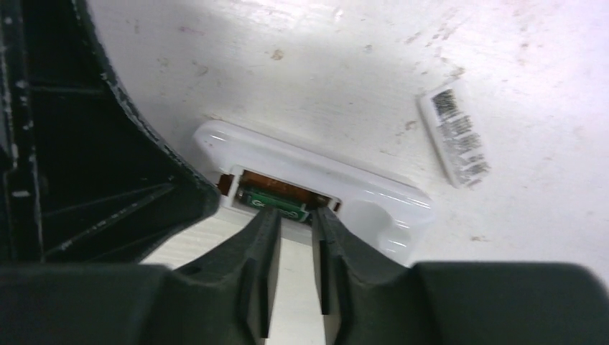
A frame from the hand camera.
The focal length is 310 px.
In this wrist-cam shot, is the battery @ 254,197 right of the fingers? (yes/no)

No.

